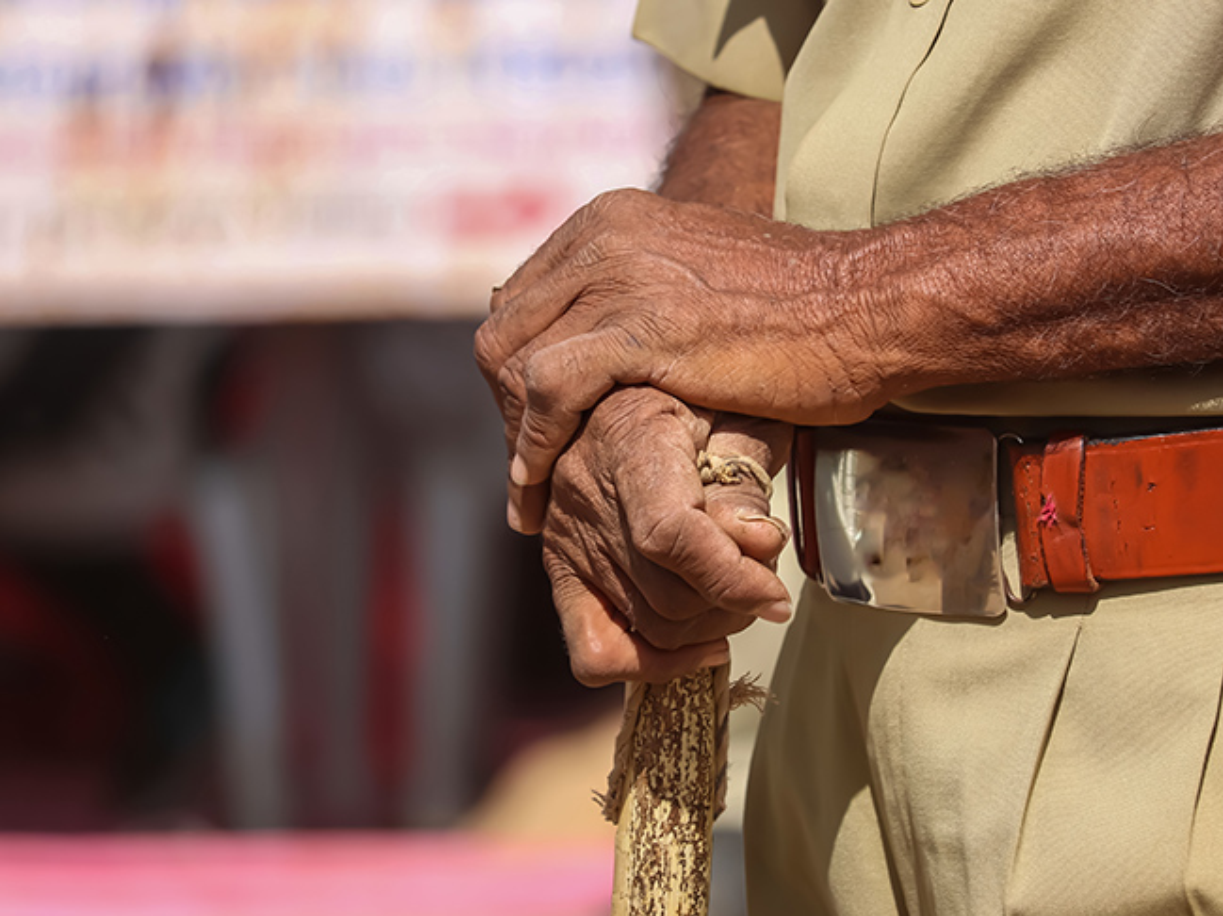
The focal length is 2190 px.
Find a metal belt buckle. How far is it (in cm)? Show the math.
Location: (901, 517)
Edges: (794, 457), (1001, 573)
Size in pixels = √((1001 - 794)² + (573 - 457)²) = 237 px
True size ≈ 6.8 cm
Depth = focal length · true size / size in pixels = 2190 · 6.8 / 237 = 62.8 cm
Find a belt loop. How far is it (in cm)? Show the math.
Location: (1065, 515)
Edges: (1061, 436), (1067, 590)
Size in pixels = √((1067 - 1061)² + (590 - 436)²) = 154 px
True size ≈ 4.3 cm
Depth = focal length · true size / size in pixels = 2190 · 4.3 / 154 = 61.1 cm
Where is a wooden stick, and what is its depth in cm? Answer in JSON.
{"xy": [666, 850], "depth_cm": 62.5}
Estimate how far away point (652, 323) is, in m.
0.590
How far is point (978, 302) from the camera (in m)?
0.581
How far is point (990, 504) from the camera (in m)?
0.616
